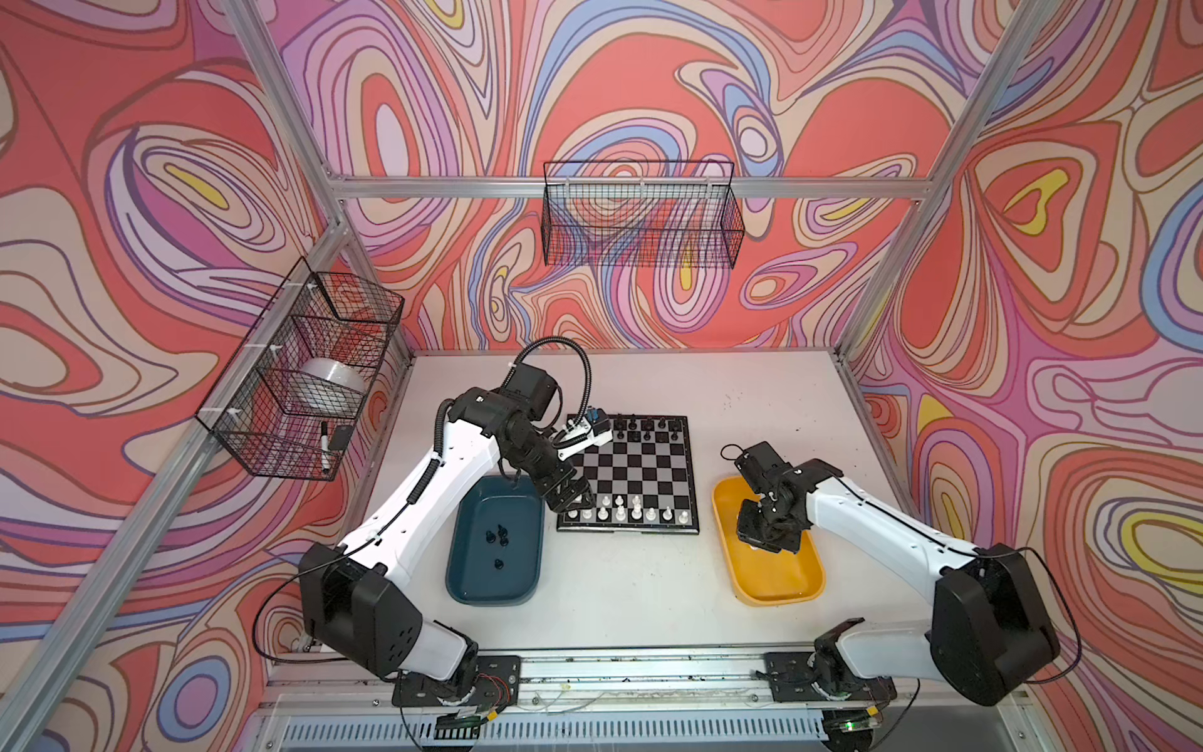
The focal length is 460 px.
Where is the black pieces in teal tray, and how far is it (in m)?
(503, 536), 0.892 m
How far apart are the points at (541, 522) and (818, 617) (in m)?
0.526
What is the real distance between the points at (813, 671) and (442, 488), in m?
0.673
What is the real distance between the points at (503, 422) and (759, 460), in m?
0.404
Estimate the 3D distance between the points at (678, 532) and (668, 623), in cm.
16.7
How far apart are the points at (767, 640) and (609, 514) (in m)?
0.354
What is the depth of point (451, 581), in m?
0.793
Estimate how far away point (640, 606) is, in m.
0.831
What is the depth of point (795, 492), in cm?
61.7
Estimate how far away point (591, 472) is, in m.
0.983
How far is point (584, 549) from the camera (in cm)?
90.2
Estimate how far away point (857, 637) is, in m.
0.623
